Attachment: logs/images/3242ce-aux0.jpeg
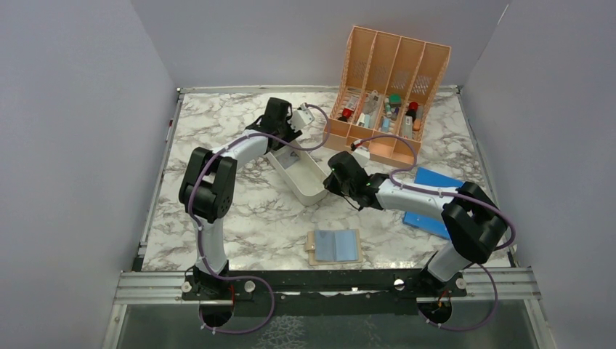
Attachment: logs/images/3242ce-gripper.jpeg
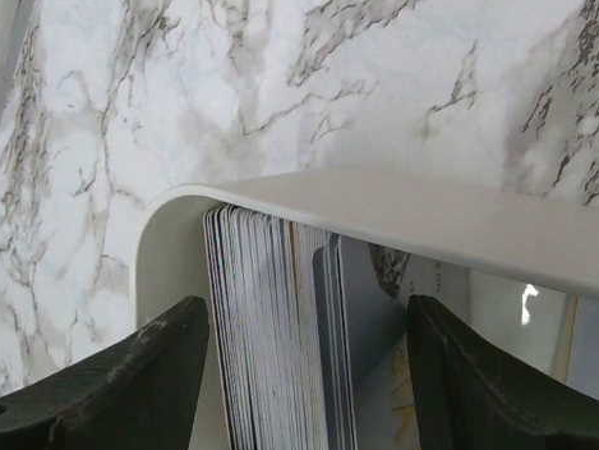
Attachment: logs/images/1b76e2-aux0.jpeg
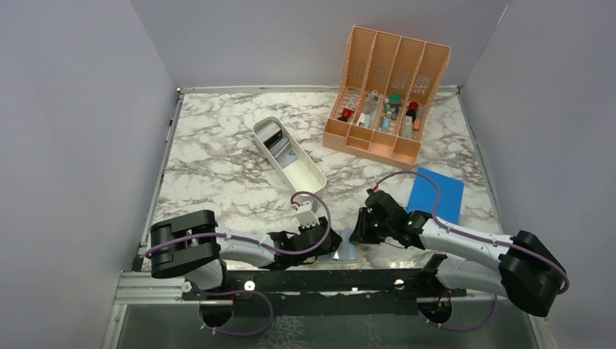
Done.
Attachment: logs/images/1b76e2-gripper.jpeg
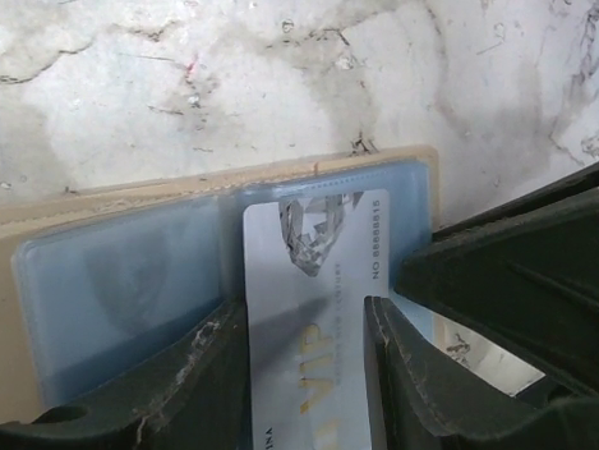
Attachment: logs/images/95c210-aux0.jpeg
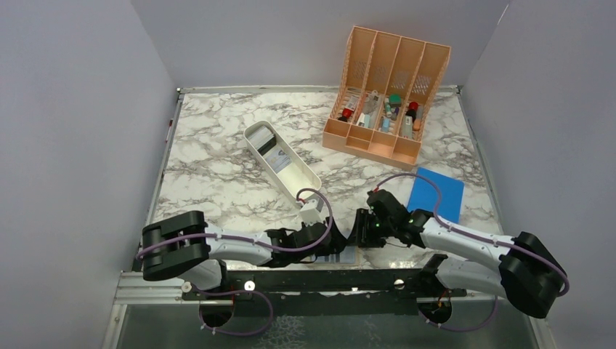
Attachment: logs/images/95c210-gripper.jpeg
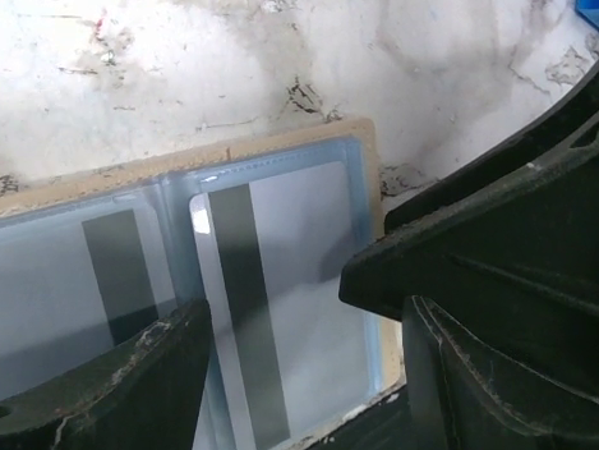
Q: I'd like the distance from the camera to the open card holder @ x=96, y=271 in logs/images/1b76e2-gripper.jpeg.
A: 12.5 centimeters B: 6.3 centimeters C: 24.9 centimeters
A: A
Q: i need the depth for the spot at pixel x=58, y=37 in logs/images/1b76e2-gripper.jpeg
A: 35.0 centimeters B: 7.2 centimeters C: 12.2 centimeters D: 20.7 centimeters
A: C
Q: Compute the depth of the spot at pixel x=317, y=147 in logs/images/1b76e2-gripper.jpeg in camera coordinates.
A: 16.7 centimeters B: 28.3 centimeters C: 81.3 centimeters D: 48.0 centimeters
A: A
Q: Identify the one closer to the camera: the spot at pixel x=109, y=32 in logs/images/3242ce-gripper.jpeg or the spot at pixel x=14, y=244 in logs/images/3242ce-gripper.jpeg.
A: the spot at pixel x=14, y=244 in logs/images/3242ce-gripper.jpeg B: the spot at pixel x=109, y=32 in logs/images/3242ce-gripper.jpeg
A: B
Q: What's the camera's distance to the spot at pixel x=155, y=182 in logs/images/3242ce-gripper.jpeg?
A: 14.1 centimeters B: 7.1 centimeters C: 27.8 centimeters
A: C
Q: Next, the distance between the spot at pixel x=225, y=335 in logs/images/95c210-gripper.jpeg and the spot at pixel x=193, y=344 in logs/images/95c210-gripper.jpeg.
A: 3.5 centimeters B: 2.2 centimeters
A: A
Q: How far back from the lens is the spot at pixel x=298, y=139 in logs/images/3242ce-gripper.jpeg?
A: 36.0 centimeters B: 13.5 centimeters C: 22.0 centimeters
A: C
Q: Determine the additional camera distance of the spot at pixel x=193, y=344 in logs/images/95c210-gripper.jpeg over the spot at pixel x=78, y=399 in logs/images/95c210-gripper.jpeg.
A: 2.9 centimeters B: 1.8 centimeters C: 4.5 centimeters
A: C
